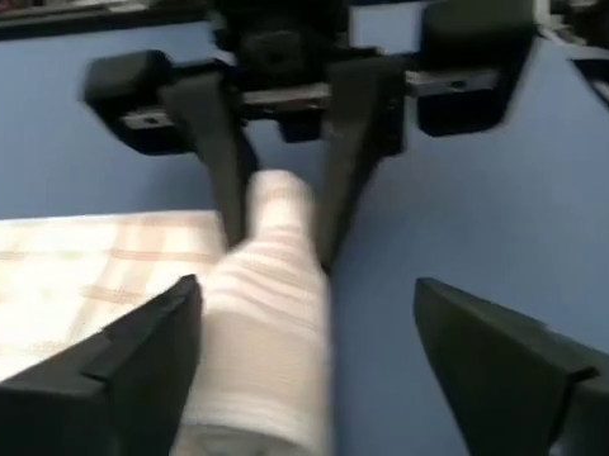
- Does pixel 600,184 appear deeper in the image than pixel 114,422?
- Yes.
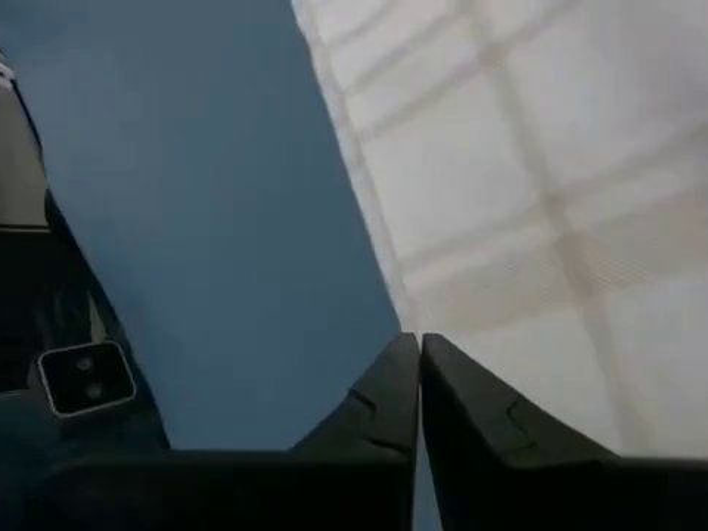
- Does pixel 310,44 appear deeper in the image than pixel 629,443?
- Yes.
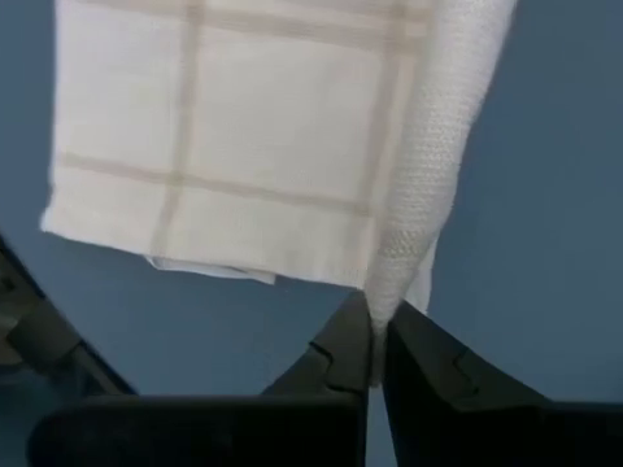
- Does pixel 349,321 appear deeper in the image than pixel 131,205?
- No.
